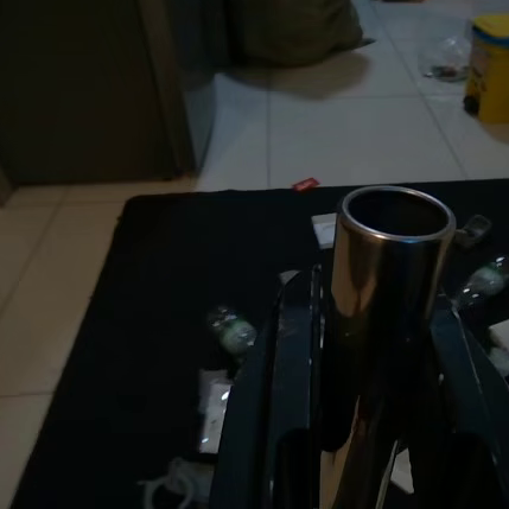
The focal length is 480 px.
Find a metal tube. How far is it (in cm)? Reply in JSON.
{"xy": [387, 278], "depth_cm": 7.1}
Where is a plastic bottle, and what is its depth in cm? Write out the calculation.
Location: (495, 274)
Endpoints: (477, 269), (494, 295)
Size in pixels = √((494 - 477)² + (295 - 269)²) = 31 px
Actual size ≈ 5.2 cm
Depth = focal length × actual size / size in pixels = 480 × 5.2 / 31 = 80.5 cm
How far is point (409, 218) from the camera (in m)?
0.082
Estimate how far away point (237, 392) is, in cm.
6.9
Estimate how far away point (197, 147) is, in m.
1.091
